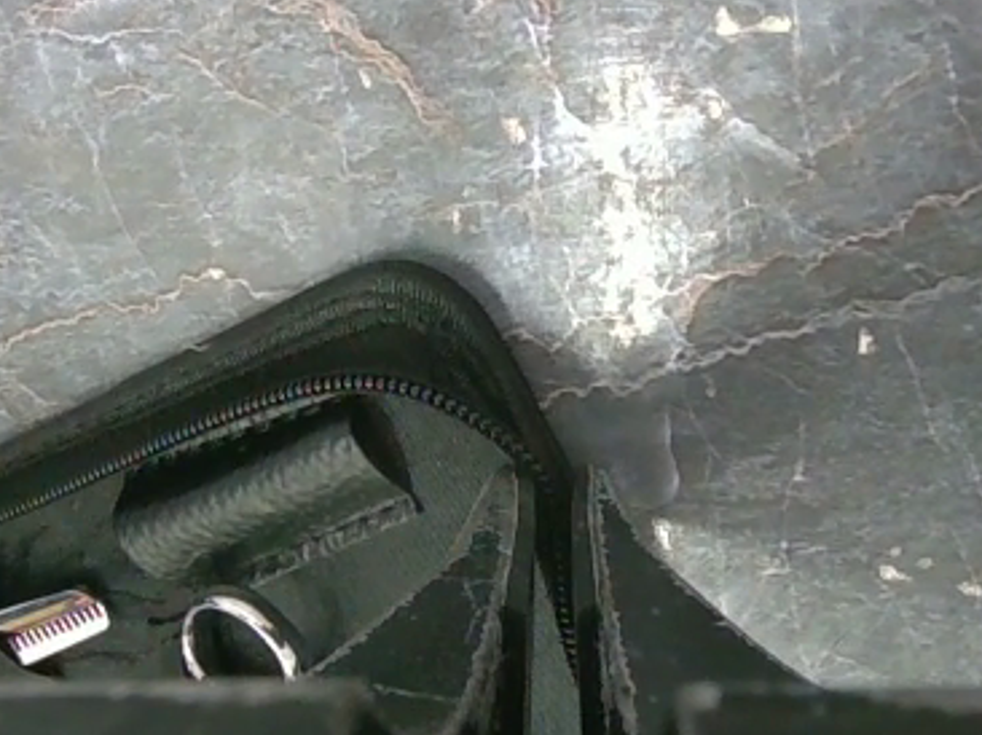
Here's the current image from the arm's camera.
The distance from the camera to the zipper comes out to 0.15 m.
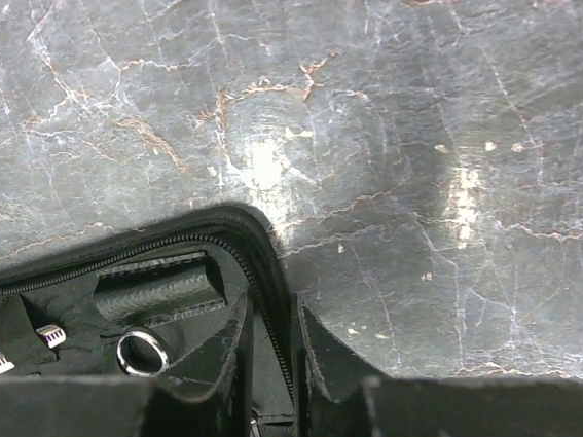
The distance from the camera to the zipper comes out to 0.15 m.
